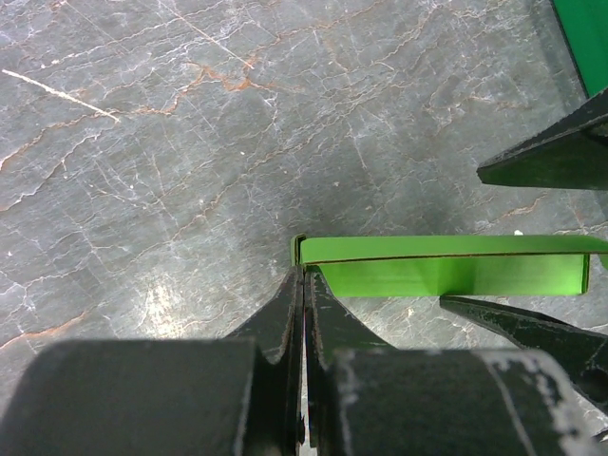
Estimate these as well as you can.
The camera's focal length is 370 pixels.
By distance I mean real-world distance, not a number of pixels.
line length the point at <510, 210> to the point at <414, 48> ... 0.13 meters.
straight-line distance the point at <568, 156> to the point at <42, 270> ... 0.26 meters.
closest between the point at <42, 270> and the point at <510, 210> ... The point at <42, 270>.
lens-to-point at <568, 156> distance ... 0.13 meters.
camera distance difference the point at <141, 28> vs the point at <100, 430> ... 0.20 meters.
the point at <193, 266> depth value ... 0.22 meters.
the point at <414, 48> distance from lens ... 0.26 meters.
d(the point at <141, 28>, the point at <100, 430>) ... 0.26 meters.
